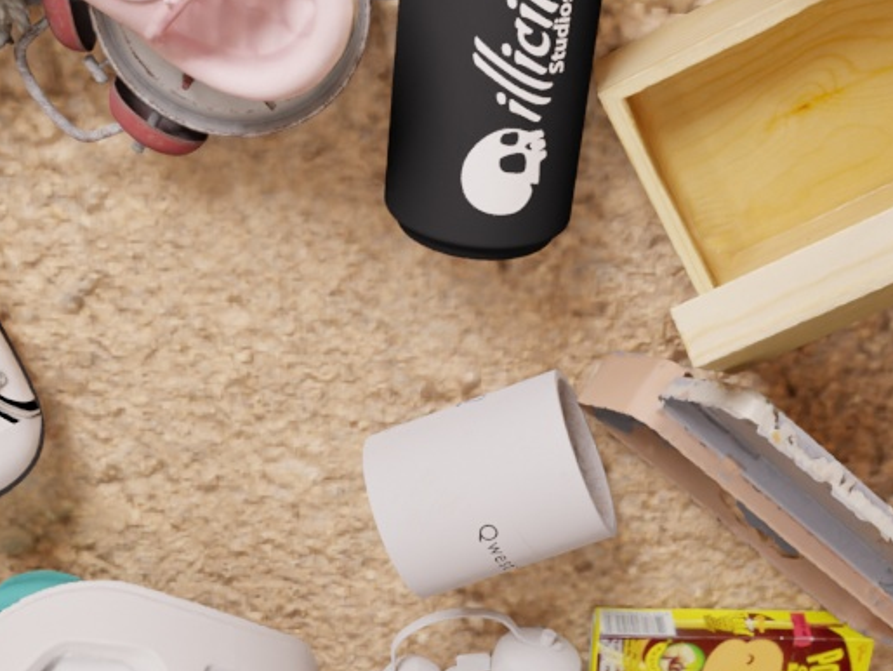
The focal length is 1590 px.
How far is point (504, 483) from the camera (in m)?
0.734
